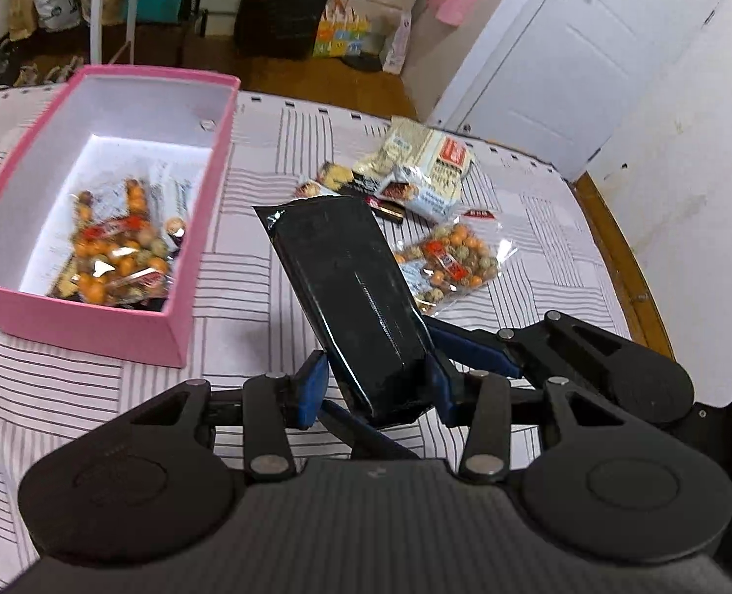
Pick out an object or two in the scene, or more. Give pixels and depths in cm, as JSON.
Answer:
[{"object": "striped tablecloth", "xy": [252, 284], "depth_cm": 34.6}, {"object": "pink box", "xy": [125, 324], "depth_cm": 20.1}, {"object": "black snack packet", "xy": [346, 294], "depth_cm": 16.0}, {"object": "white door", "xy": [542, 69], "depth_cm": 117.1}]

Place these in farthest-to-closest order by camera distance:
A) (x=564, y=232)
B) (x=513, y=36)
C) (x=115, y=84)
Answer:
1. (x=513, y=36)
2. (x=564, y=232)
3. (x=115, y=84)

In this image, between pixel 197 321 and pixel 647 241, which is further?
pixel 647 241

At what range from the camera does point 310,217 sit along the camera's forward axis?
0.536 feet

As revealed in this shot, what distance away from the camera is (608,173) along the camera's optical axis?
1580mm

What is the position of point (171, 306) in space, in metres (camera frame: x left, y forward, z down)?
(0.119, 0.202, 0.007)

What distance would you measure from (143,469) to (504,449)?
0.069 meters

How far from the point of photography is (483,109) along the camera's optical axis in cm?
136.9

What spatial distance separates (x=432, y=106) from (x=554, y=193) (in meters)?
0.965

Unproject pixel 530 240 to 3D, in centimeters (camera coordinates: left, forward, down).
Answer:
(-25.6, 52.9, -8.6)

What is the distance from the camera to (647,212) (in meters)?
1.374

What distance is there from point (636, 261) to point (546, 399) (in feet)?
6.122

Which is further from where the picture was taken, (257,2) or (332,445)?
(257,2)

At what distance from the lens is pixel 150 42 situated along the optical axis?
3.333 feet

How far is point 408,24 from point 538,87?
70.7 cm

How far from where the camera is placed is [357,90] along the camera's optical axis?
145.0cm

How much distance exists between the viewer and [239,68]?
124.4 cm

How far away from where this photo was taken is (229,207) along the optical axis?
1.244 ft
